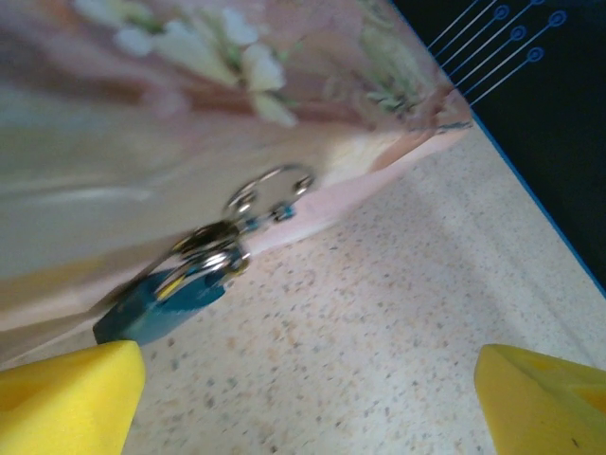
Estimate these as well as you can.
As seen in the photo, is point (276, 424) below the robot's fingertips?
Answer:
Yes.
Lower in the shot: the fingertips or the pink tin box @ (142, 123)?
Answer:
In the shot, the fingertips appear lower than the pink tin box @ (142, 123).
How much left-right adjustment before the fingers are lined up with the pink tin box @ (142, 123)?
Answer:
0.9 in to the left, approximately.
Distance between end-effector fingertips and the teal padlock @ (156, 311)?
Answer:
Roughly 1.5 in.
